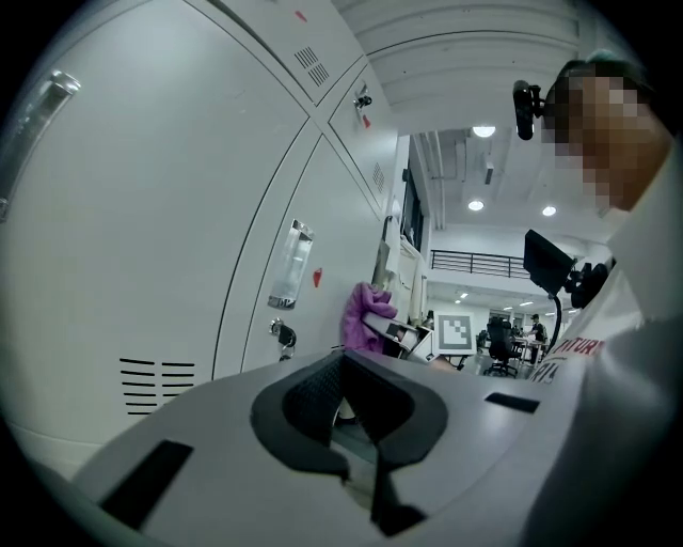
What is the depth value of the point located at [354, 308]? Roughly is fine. 11 inches.
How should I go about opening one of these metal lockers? Check that it's unlocked, then pull gently on the handle rather than forcing it.
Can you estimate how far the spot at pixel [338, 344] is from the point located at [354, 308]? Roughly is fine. 4 inches.
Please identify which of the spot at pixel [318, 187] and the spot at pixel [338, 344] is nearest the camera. The spot at pixel [318, 187].
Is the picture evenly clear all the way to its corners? No, the fisheye lens leaves the corners black and bends straight lines near the edges.
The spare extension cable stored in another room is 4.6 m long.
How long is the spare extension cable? The spare extension cable is 4.6 m long.
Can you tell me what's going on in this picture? A wide-angle view from a gripper shows pale metal lockers on the left, a person in a white top with a blurred face on the right, and an office-like room with chairs in the background.
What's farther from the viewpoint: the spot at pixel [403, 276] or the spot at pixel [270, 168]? The spot at pixel [403, 276].
